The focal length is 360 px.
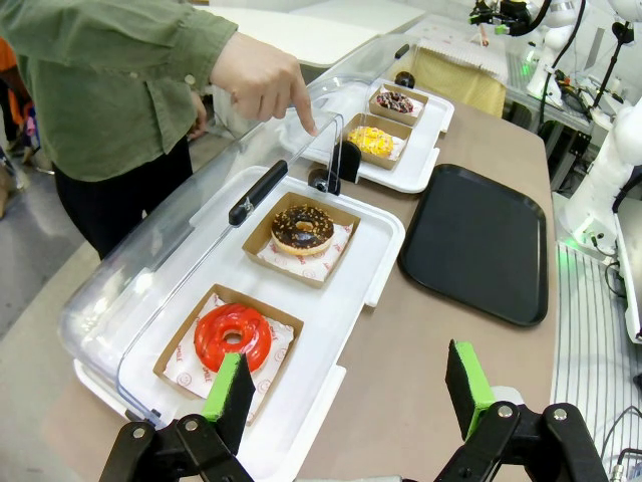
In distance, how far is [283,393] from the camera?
1.308 feet

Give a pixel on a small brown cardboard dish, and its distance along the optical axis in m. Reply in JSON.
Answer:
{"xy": [263, 229], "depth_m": 0.532}

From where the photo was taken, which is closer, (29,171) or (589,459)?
(589,459)

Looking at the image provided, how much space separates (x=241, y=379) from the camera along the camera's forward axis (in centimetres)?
12.6

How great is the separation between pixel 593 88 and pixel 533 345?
2111mm

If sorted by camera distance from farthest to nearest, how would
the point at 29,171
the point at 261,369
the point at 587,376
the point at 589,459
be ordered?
the point at 29,171
the point at 587,376
the point at 261,369
the point at 589,459

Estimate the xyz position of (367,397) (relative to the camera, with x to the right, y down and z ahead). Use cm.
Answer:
(5.6, 18.1, 41.0)

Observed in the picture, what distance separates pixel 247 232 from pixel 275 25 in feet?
4.050

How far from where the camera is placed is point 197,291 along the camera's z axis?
48.1cm

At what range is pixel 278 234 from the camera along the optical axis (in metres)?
0.524

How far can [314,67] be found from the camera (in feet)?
3.603

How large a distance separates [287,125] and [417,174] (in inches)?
12.99

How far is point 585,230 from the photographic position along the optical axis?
0.794 m

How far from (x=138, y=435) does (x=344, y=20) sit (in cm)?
195.8

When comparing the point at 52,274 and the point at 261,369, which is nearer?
the point at 261,369

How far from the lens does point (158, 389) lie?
38.3 centimetres

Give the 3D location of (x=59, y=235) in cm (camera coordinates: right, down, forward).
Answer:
(-134.8, -5.6, 154.0)

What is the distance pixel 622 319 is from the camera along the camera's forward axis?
68.6 centimetres
